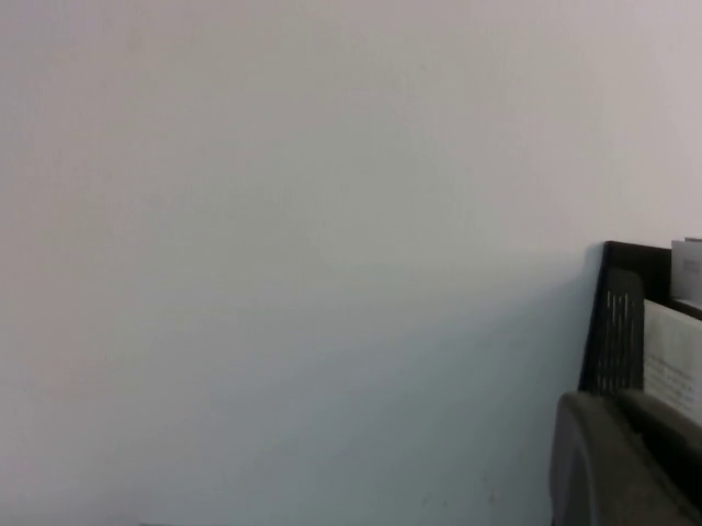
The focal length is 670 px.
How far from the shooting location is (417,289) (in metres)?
0.575

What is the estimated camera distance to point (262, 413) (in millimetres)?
575

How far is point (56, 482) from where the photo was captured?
56.2cm

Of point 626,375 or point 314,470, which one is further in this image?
point 314,470

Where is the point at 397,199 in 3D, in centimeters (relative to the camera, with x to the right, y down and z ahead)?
(3.7, -6.0, 56.0)

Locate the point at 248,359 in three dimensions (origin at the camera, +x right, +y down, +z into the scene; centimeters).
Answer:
(-8.9, 7.6, 56.6)

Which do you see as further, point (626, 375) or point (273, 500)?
point (273, 500)

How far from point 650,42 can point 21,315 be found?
565 millimetres

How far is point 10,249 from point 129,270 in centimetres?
9.2

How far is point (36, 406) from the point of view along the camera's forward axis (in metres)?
0.551

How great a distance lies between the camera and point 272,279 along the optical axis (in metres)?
0.558

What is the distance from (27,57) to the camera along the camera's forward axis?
1.678 feet

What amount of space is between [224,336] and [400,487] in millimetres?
208

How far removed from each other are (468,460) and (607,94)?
0.340 meters

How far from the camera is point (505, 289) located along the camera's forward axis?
0.583 metres

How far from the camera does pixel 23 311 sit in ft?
1.769

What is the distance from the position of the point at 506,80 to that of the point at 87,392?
17.01 inches

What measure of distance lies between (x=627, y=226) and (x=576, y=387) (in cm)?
15.0

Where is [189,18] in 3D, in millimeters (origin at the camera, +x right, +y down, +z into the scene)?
(-127, -196, 520)

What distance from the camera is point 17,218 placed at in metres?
0.528
